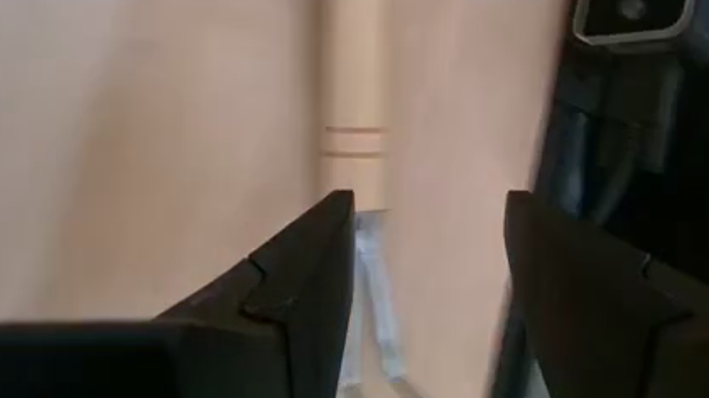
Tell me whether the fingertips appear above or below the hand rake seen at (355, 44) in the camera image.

Below.

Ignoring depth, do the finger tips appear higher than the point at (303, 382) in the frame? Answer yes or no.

Yes.

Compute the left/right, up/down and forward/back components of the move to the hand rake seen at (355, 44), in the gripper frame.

Left: 0.019m / up: 0.022m / forward: 0.065m.

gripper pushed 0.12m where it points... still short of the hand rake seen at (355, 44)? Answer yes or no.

No.

